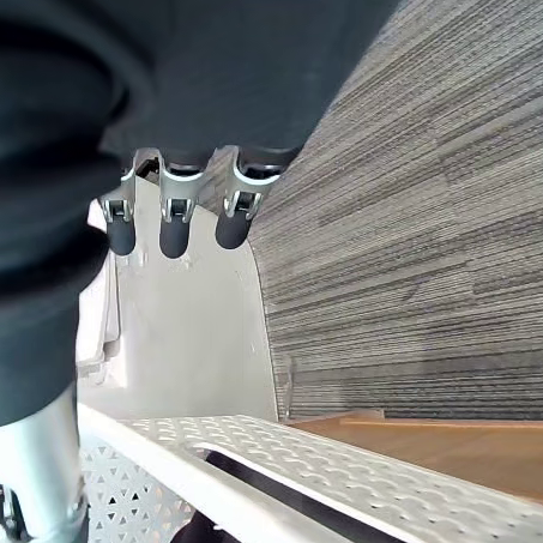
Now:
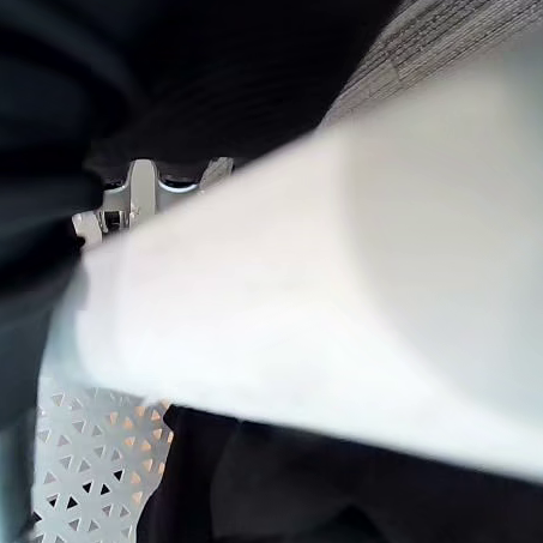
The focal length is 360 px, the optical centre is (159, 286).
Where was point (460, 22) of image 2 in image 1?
[515, 160]
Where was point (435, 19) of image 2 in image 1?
[492, 153]
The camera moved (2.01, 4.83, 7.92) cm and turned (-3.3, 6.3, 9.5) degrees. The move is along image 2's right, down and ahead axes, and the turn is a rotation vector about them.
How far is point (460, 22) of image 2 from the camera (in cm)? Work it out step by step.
In image 1: (515, 160)
Lens distortion: too large to triangulate
Estimated depth ≈ 40.5 cm
